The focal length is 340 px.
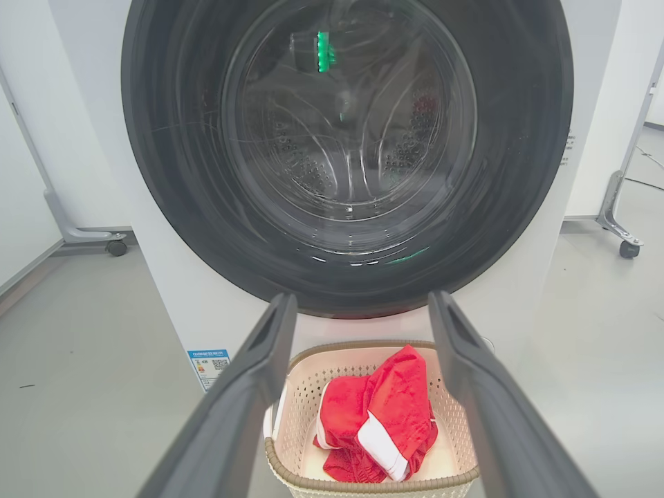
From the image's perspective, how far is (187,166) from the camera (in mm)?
398

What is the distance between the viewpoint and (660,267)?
96.7 cm

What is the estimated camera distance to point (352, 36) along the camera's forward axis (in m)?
0.374

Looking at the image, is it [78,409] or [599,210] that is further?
[599,210]

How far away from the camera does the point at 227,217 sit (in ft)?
1.409

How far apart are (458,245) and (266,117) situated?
0.287 metres

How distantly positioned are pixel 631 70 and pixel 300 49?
98.8 centimetres

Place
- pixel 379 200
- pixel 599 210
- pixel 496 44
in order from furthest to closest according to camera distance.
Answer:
pixel 599 210
pixel 379 200
pixel 496 44

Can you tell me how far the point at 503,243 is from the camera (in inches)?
15.95

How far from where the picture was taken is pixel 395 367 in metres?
0.440

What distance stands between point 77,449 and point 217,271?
330mm

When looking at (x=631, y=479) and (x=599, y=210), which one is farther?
(x=599, y=210)

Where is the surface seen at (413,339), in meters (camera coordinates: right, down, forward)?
(0.131, 0.146, 0.528)

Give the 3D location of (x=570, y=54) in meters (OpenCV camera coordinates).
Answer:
(0.235, -0.192, 0.315)

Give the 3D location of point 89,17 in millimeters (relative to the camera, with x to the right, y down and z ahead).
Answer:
(-244, -234, 353)

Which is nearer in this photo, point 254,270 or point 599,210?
point 254,270

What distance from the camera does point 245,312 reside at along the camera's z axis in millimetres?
523

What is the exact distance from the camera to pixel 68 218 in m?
1.113

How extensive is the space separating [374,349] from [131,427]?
1.276ft

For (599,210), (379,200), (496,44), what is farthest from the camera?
(599,210)

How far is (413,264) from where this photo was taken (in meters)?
0.433

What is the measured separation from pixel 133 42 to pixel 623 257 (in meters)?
1.338

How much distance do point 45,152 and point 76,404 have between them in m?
0.821
